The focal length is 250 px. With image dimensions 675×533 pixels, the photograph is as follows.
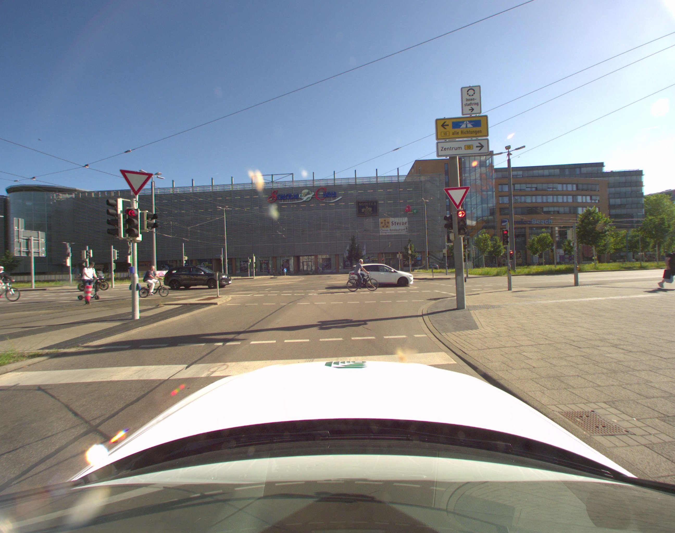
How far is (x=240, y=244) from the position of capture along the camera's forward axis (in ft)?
213

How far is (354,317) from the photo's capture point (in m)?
7.52

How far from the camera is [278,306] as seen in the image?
952cm

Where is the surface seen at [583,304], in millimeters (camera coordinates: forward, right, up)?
(7700, 7350, -1181)

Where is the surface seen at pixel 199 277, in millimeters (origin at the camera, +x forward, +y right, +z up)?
(18532, -10509, -905)

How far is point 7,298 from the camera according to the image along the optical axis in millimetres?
13290

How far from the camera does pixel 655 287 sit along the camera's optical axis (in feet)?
34.7

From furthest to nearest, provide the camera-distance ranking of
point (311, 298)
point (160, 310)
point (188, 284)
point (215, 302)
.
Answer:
1. point (188, 284)
2. point (311, 298)
3. point (215, 302)
4. point (160, 310)

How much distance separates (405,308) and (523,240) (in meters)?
74.4

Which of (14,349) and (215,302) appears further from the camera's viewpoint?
(215,302)

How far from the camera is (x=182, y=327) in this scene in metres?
6.42

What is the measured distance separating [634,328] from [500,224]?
239ft

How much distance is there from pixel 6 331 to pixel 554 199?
91476 millimetres

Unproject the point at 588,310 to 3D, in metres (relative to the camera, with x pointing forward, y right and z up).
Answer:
(6.76, 6.59, -1.21)

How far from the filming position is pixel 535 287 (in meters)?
13.4

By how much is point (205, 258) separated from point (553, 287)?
6939cm

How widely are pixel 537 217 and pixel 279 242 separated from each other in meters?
67.9

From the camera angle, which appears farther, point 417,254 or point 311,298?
point 417,254

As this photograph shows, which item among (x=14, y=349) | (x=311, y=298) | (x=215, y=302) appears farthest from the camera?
(x=311, y=298)

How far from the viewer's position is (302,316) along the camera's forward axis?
295 inches

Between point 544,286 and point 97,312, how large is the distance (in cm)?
2062

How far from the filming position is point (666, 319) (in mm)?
5393
